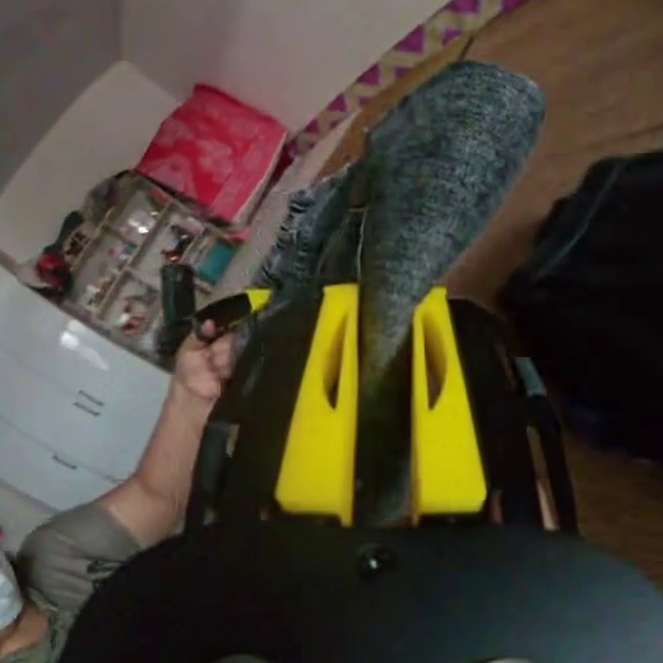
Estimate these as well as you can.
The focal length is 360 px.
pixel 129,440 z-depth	8.2 feet
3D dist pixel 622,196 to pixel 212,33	9.3 feet
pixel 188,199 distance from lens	8.9 feet
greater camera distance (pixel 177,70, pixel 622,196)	Pixel 177,70
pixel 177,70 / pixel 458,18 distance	7.9 feet
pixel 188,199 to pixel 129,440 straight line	6.3 feet
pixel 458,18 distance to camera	4.0 feet
